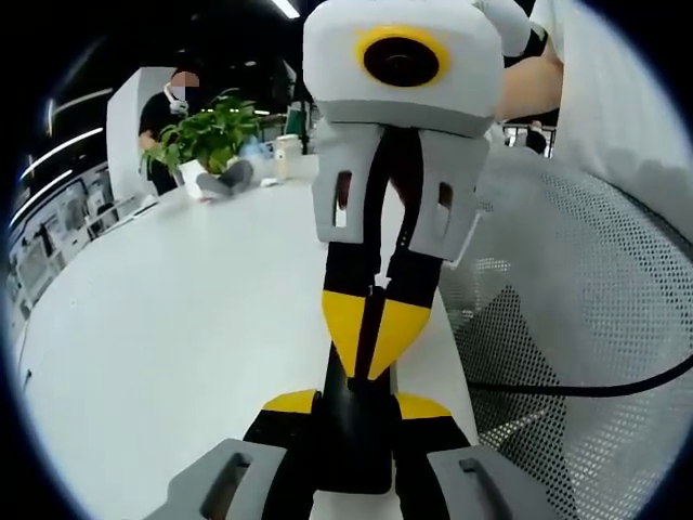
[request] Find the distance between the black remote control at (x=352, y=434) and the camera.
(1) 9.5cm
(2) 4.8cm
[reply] 1
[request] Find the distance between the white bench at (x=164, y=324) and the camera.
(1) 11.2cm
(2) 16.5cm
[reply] 2
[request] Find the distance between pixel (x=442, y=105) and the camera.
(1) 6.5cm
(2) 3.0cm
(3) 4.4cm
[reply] 1
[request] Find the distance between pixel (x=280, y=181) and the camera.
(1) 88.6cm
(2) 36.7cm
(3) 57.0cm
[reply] 3
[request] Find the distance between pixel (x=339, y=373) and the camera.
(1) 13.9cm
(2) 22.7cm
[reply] 1
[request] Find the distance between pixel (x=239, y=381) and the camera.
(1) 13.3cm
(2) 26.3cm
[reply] 1
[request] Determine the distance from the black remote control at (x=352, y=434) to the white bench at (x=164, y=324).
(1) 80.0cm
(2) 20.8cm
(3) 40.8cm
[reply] 2
